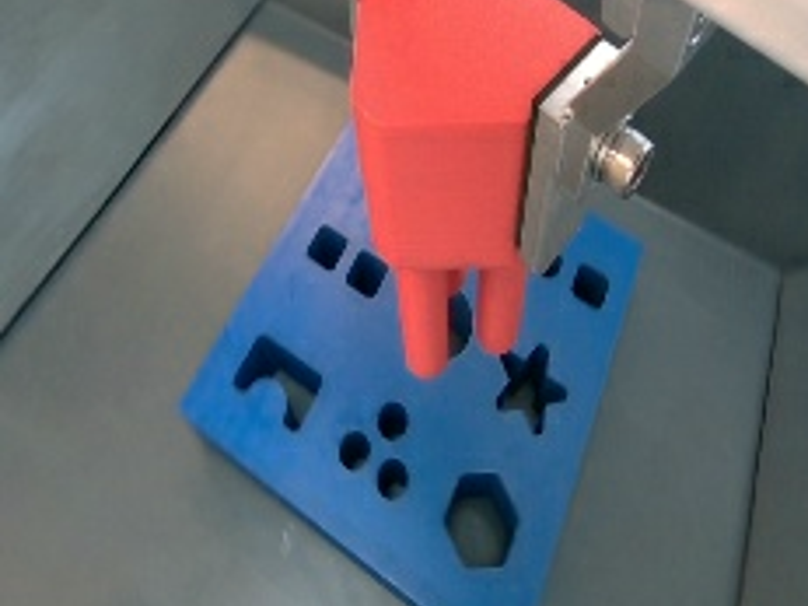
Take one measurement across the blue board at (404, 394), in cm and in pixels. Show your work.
Actual size ≈ 23.5 cm
Endpoints: (224, 331), (583, 458)
Size in the image = √((583 − 224)² + (458 − 331)²) = 381 px
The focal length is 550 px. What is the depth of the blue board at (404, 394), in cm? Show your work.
Distance = focal length × actual size / size in the image = 550 × 23.5 / 381 = 33.9 cm
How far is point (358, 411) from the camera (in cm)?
33.6
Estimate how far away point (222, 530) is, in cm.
35.4
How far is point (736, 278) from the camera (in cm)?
43.8
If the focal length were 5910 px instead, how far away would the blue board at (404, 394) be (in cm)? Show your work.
Distance = focal length × actual size / size in the image = 5910 × 23.5 / 381 = 364.5 cm
